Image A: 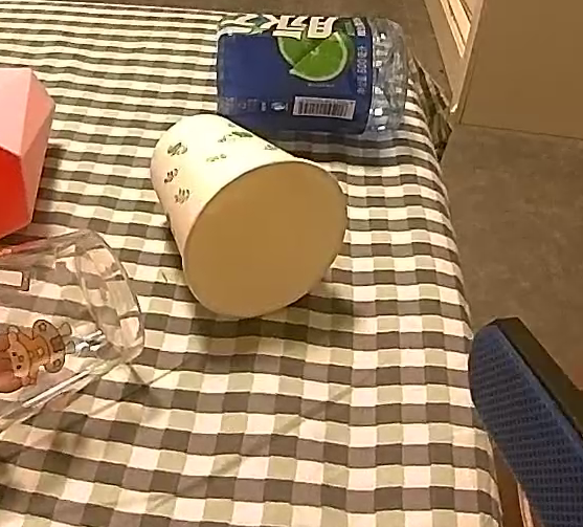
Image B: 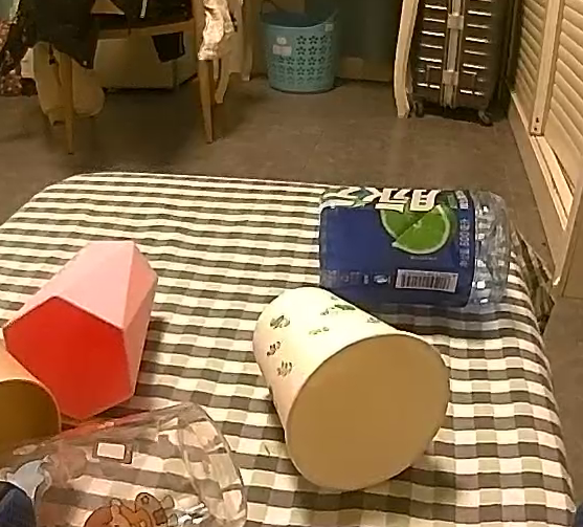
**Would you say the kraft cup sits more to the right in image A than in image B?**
no

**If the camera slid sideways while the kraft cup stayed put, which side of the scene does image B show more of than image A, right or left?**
left

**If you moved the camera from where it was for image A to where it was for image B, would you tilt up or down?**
up

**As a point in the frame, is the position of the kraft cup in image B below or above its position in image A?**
below

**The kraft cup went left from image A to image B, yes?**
no

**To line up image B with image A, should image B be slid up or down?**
up

